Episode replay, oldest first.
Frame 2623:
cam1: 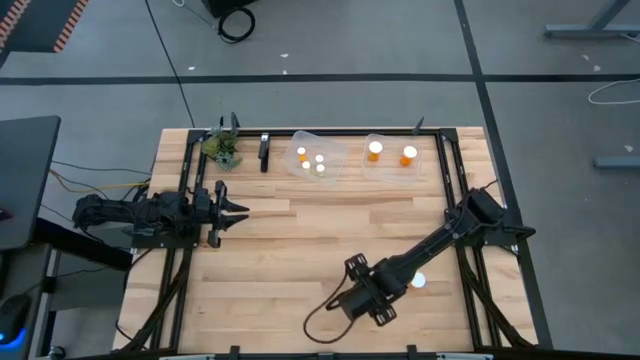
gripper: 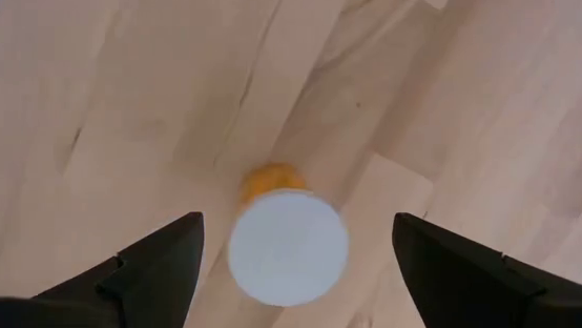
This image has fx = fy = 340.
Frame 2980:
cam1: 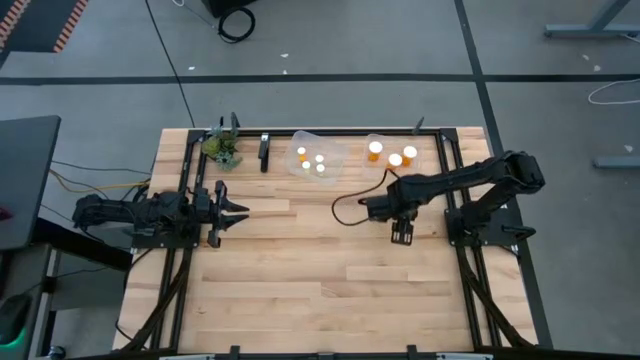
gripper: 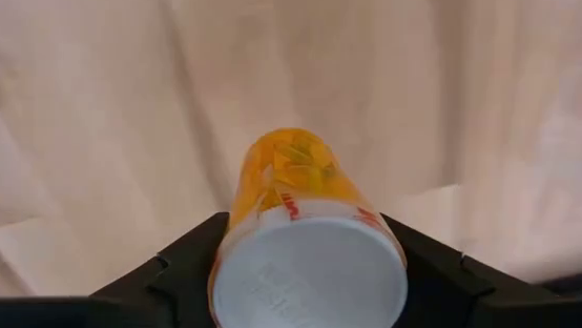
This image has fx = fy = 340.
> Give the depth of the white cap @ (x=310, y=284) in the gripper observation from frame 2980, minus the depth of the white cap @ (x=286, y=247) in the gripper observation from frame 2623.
-1.9 inches
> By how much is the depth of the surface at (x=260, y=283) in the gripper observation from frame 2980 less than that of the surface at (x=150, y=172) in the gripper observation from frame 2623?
4.0 inches
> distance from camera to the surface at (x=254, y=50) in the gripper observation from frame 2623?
6.6 inches
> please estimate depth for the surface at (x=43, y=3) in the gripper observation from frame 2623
5.8 inches
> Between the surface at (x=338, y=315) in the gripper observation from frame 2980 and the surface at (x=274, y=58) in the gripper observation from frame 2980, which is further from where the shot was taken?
The surface at (x=274, y=58) in the gripper observation from frame 2980
